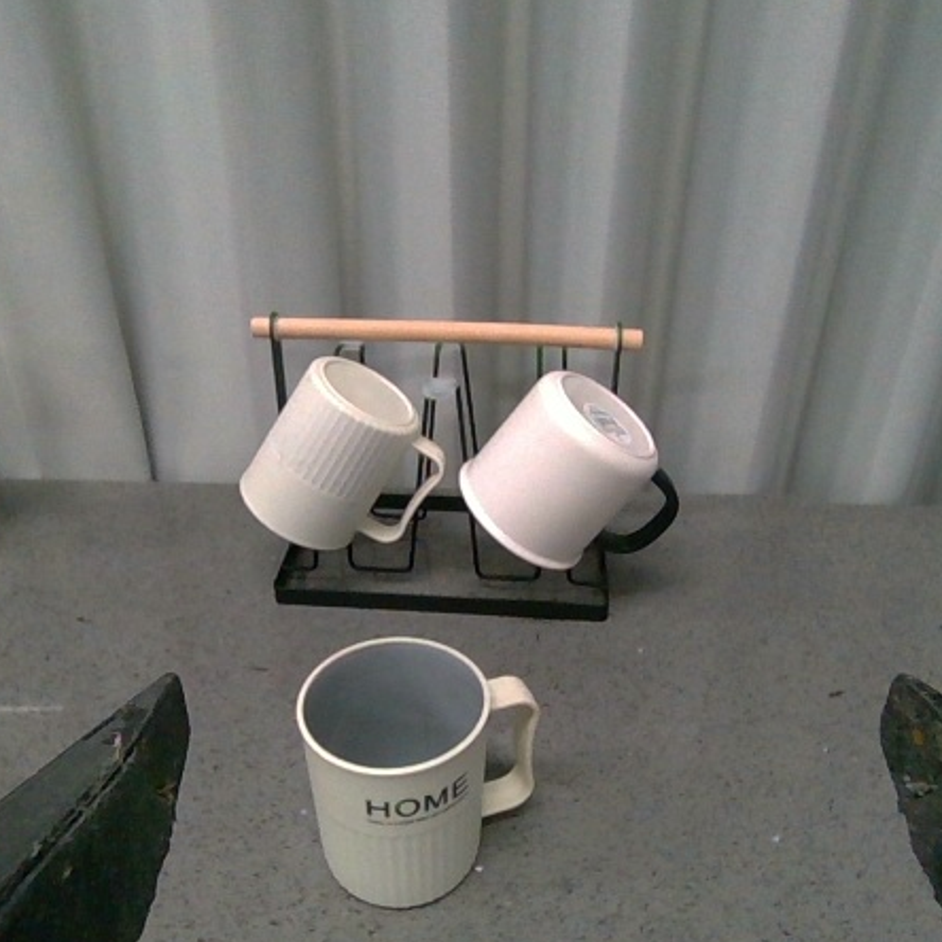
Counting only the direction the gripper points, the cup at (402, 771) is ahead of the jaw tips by 0.161 m.
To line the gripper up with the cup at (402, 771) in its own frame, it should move 0.027 m left and 0.188 m down.
